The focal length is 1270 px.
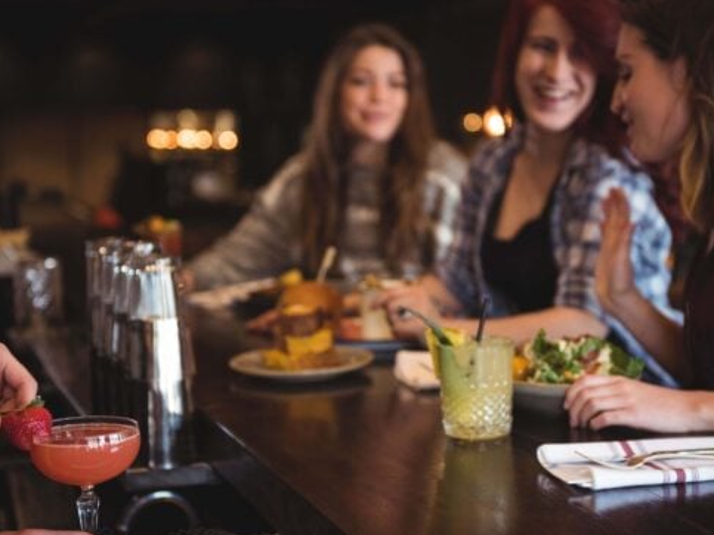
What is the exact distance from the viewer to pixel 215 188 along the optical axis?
1409 cm

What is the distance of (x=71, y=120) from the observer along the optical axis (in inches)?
577

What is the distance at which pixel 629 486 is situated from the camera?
1739 millimetres

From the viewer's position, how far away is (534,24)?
127 inches

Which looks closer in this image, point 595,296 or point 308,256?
point 595,296

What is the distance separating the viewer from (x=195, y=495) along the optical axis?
242 cm

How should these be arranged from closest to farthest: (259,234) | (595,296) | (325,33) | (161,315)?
(161,315) < (595,296) < (259,234) < (325,33)

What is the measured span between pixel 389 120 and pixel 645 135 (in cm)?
199

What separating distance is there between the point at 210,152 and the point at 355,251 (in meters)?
10.5

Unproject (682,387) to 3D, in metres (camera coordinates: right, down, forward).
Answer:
(0.67, 0.25, 2.60)

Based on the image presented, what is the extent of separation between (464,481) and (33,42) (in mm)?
12954

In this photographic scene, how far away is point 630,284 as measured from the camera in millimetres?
2620

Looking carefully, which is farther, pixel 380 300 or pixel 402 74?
pixel 402 74

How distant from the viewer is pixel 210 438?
2.31 m

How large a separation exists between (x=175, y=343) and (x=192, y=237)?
5.10 meters

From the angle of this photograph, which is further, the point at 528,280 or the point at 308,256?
the point at 308,256

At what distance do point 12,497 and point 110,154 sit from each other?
12695mm

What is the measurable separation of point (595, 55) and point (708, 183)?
89cm

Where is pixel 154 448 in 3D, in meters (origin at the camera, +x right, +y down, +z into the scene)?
(-0.36, 0.32, 2.25)

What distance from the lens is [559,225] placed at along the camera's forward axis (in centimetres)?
314

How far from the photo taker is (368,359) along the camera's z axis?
271 cm

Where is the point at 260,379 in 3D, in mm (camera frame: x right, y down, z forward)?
(-202, 235, 2676)

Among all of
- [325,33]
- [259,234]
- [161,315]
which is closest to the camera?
[161,315]
